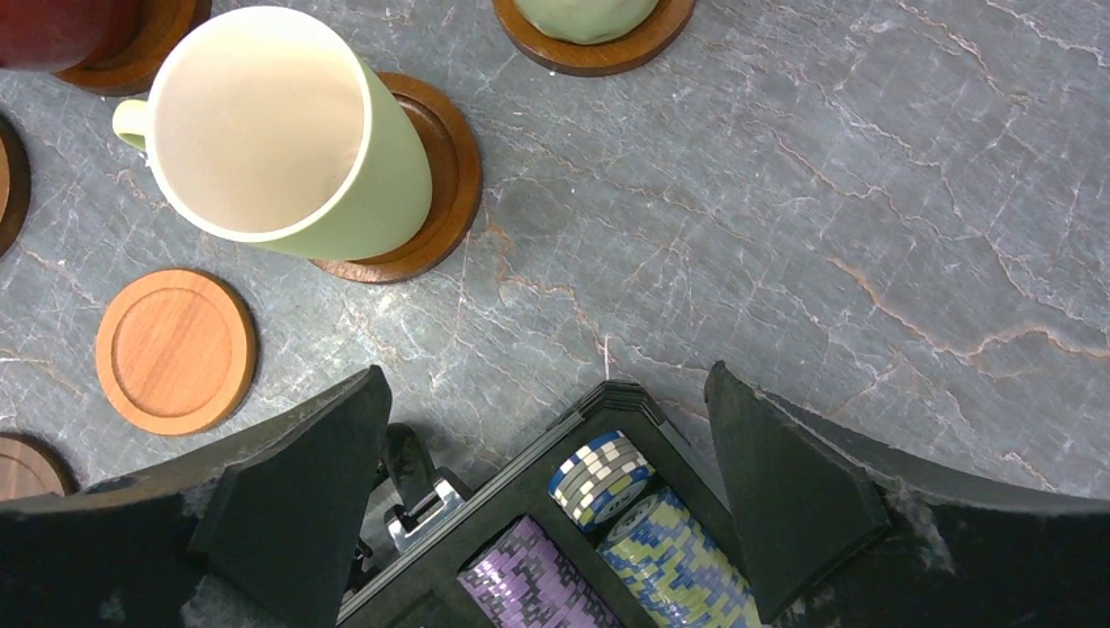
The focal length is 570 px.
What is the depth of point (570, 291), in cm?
29.0
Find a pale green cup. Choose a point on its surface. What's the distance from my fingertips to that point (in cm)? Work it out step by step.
Where the fingertips would meet: pixel (546, 379), depth ≈ 15.0 cm
Pale green cup: pixel (271, 130), depth ≈ 23.9 cm
Ahead = object depth - fingertip depth = 23.9 - 15.0 = 8.9 cm
Right of the fingertips ≈ -11.7 cm
Down from the fingertips ≈ -9.6 cm
Total distance = √(ahead² + right² + down²) = √(8.9² + (-11.7)² + (-9.6)²) = 17.6 cm
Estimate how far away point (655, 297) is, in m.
0.285
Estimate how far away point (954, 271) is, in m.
0.273
